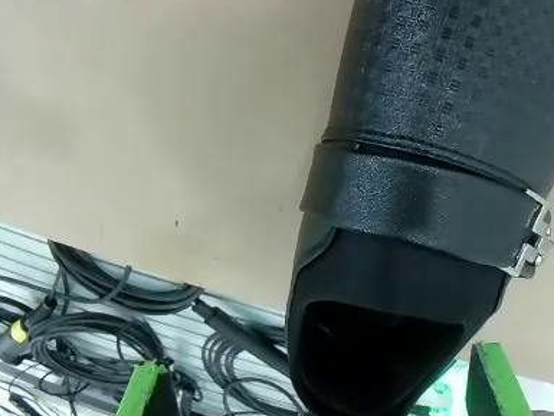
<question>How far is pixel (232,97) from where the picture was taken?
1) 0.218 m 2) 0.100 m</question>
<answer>1)</answer>
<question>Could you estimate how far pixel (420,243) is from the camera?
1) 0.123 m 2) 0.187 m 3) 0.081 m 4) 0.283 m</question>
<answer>1)</answer>
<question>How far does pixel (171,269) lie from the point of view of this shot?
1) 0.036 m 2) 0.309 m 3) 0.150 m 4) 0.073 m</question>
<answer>2)</answer>
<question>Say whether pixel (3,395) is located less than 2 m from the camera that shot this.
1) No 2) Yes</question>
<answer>2)</answer>
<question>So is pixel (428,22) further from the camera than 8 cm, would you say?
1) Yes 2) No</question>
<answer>1)</answer>
